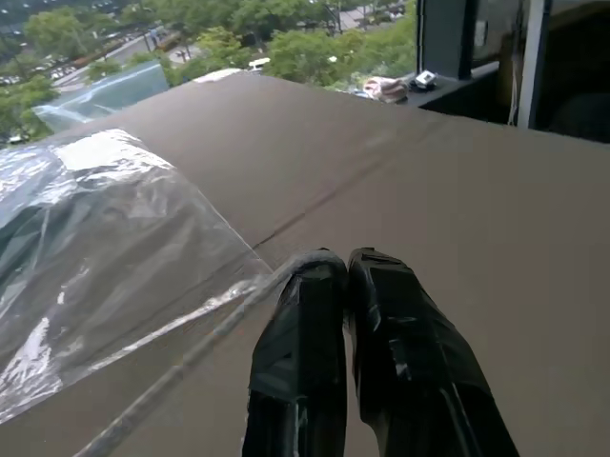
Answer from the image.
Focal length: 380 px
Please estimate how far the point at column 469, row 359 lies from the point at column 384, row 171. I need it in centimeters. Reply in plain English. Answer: Close to 28.7 cm.
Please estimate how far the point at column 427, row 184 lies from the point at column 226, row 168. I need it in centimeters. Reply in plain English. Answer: Close to 21.2 cm.
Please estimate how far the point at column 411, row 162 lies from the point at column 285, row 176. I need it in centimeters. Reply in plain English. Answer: Close to 11.9 cm.
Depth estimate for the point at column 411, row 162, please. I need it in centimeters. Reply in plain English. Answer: Its depth is about 34.2 cm.
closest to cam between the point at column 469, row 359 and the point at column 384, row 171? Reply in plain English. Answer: The point at column 469, row 359 is closer to the camera.
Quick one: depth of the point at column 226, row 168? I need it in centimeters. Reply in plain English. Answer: Roughly 40.8 cm from the viewpoint.
